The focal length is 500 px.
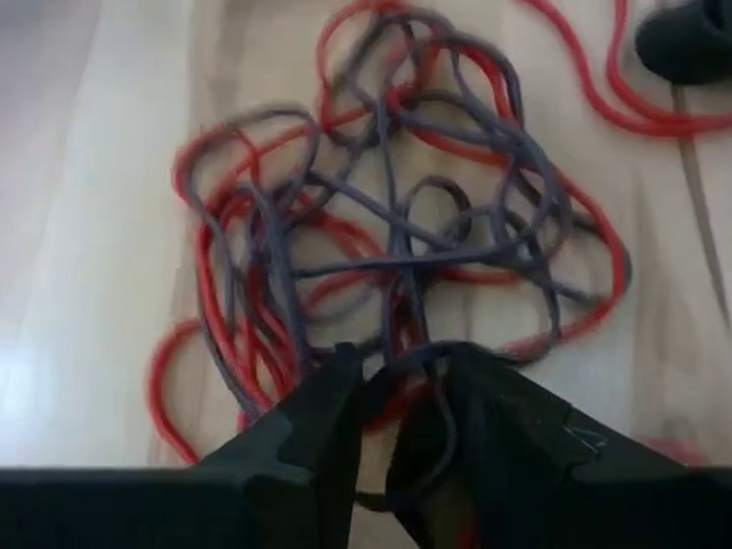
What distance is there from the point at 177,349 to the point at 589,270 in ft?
0.331

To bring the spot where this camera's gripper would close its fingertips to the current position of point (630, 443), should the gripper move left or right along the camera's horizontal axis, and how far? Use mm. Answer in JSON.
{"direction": "right", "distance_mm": 25}

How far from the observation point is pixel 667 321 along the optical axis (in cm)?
10.8

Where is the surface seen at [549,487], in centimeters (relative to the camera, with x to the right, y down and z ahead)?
(2.3, 2.6, 6.1)

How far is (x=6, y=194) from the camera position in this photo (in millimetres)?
148

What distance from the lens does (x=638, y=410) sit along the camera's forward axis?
103 mm

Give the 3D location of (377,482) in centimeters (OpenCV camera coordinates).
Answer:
(0.2, 4.5, 10.6)

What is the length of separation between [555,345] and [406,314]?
0.111 feet

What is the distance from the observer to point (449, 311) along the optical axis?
0.115 meters

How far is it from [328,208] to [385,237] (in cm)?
1.7

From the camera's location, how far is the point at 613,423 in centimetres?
10.3

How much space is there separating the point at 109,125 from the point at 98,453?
3.76 inches

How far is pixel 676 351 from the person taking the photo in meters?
0.106

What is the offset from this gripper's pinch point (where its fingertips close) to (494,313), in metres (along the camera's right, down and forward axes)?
(0.020, -0.011, 0.004)

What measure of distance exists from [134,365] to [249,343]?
3.1 cm

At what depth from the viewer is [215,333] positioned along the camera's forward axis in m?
0.121

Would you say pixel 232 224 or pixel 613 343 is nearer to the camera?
pixel 613 343

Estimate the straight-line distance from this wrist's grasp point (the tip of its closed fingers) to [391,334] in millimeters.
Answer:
8

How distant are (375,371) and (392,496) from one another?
0.087 ft

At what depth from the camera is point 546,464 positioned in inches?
2.41

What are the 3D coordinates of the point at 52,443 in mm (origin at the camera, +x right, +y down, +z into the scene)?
(-78, 42, 120)

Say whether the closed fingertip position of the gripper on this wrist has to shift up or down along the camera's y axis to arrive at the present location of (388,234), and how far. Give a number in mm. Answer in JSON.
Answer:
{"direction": "up", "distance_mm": 30}

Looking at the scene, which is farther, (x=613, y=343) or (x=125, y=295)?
(x=125, y=295)

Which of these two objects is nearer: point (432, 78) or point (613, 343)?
point (613, 343)

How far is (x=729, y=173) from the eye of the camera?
11.6cm
